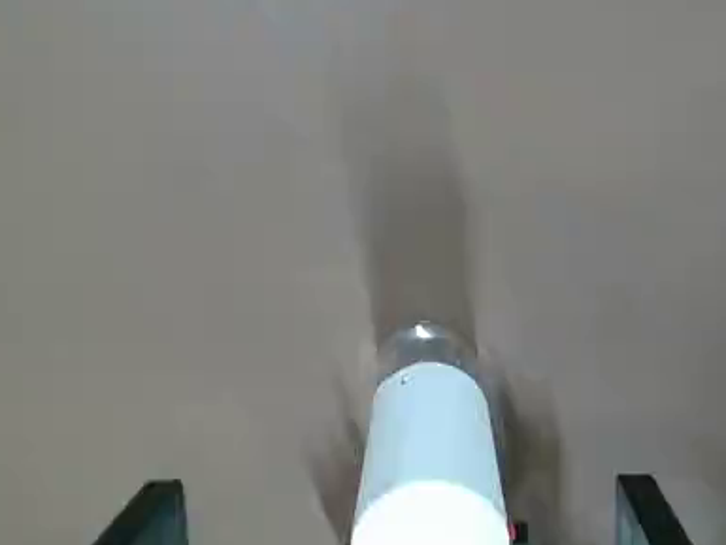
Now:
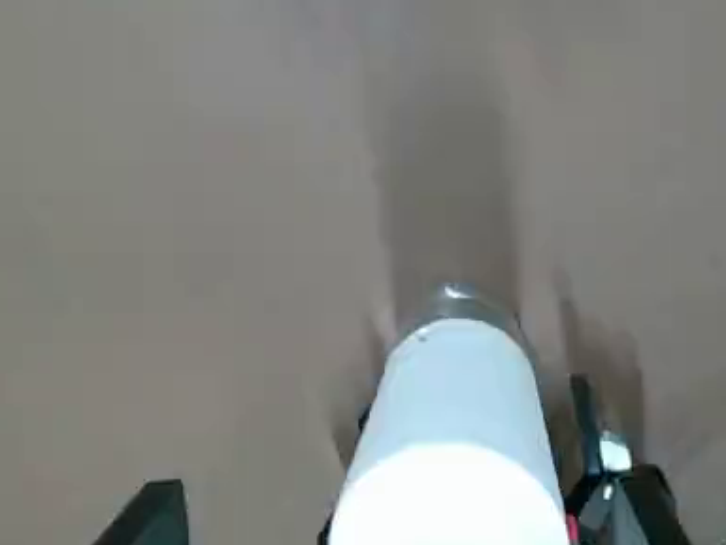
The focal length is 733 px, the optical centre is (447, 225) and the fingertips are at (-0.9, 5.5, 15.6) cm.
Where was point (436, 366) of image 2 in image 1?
[416, 411]
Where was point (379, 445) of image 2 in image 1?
[380, 479]
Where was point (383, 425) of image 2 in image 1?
[380, 460]
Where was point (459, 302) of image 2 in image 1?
[428, 340]
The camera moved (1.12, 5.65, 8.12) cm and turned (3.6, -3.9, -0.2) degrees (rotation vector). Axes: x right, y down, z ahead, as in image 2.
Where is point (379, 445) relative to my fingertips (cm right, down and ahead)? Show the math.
In image 1: (380, 479)
Lens distortion: small
Without the rotation = (380, 479) rotated by (-3.6, 3.9, 0.2) degrees = (428, 531)
Disparity in y = 531 - 445 = 86 px
Pixels from centre = 531 - 225 = 306 px
Depth = (focal length × move down - pixels from centre × move ahead) / disparity = (733 × 5.65 - 306 × 8.12) / 86 = (4141.45 - 2484.72) / 86 = 1656.73 / 86 = 19.3 cm
Right of the camera = (x - centre x) × depth / focal length = (379 - 447) × 19.3 / 733 = -1.8 cm
Down from the camera = (y - centre y) × depth / focal length = (445 - 225) × 19.3 / 733 = 5.8 cm
Offset = (right, down, depth) - fingertips = (-1.8, 5.8, 19.3) - (-0.9, 5.5, 15.6) = (-0.9, 0.3, 3.7) cm
Would the fingertips close on that exact spot? no
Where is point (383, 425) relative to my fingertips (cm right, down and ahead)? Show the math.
In image 1: (380, 460)
Lens distortion: small
Without the rotation = (380, 460) rotated by (-3.6, 3.9, 0.2) degrees = (428, 511)
Disparity in y = 511 - 425 = 86 px
Pixels from centre = 511 - 225 = 286 px
Depth = (focal length × move down - pixels from centre × move ahead) / disparity = (733 × 5.65 - 286 × 8.12) / 86 = (4141.45 - 2322.32) / 86 = 1819.13 / 86 = 21.2 cm
Right of the camera = (x - centre x) × depth / focal length = (383 - 447) × 21.2 / 733 = -1.9 cm
Down from the camera = (y - centre y) × depth / focal length = (425 - 225) × 21.2 / 733 = 5.8 cm
Offset = (right, down, depth) - fingertips = (-1.9, 5.8, 21.2) - (-0.9, 5.5, 15.6) = (-1.0, 0.3, 5.6) cm
Would the fingertips close on that exact spot? no
